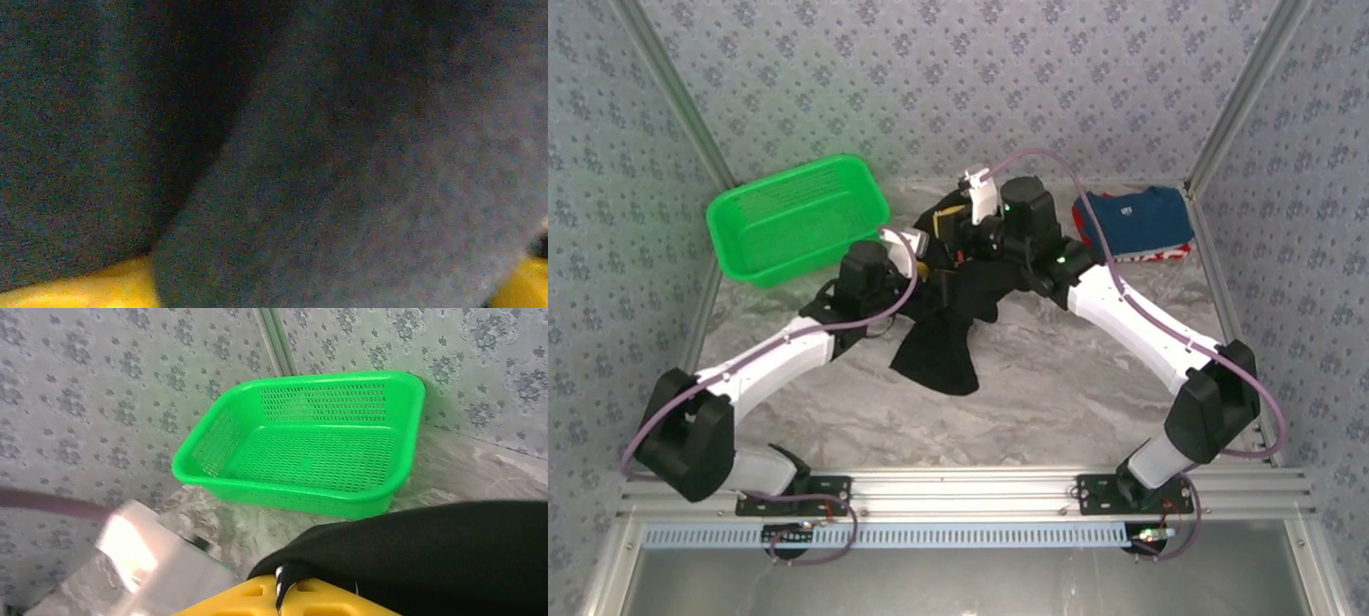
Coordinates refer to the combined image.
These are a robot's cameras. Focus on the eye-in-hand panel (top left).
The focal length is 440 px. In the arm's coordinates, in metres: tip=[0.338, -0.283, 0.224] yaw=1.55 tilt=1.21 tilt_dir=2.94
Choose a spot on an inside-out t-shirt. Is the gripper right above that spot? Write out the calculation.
Inside-out t-shirt: pixel (333, 178)
Spot straight below the gripper: (333, 277)
Gap right in the picture ≈ -0.018 m
Gap up in the picture ≈ -0.002 m
Picture right, in the arm's axes = (cos(yaw), sin(yaw)) = (cos(1.55), sin(1.55)) = (0.021, 1.000)
Picture up, in the arm's axes = (-sin(yaw), cos(yaw)) = (-1.000, 0.021)
Move = gap right × picture right + gap up × picture up = -0.018 × (0.021, 1.000) + (-0.002) × (-1.000, 0.021) = (0.002, -0.018) m
Target = tip + move = (0.338, -0.283) + (0.002, -0.018) = (0.340, -0.301) m
Length of the move = √(0.002² + (-0.018)²) = 0.018 m
Lined up (within 0.02 m)? 0.018 < 0.02, so yes
